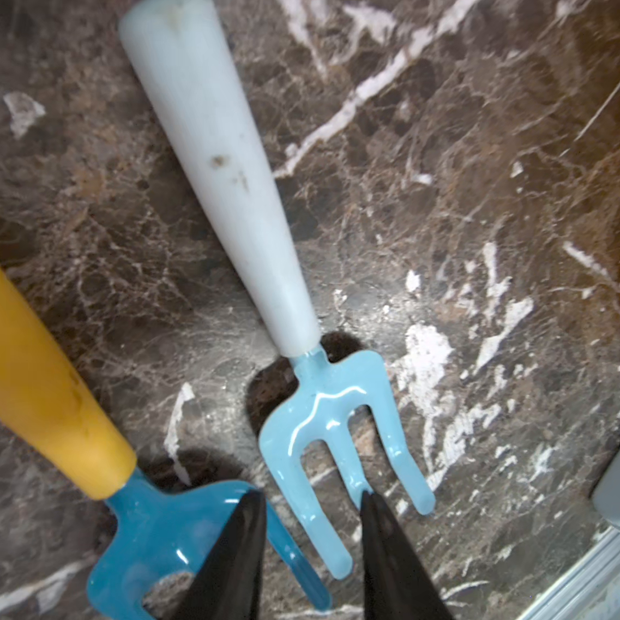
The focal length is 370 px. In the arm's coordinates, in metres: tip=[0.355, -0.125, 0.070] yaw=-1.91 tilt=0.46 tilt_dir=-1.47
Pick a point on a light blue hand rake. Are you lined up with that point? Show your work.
Light blue hand rake: at (173, 38)
Going straight down, the gripper lands at: (251, 396)
Offset right in the image ≈ -0.020 m
Offset up in the image ≈ 0.108 m
Image right, in the arm's axes = (cos(yaw), sin(yaw)) = (cos(-1.91), sin(-1.91)) = (-0.333, -0.943)
Image up, in the arm's axes = (-sin(yaw), cos(yaw)) = (0.943, -0.333)
Move = offset right × image right + offset up × image up = -0.020 × (-0.333, -0.943) + 0.108 × (0.943, -0.333) = (0.109, -0.017) m
Target = tip + move = (0.355, -0.125) + (0.109, -0.017) = (0.464, -0.142) m
Distance to move = √(0.109² + (-0.017)²) = 0.110 m
Lined up (within 0.02 m)? 0.110 ≥ 0.02, so no
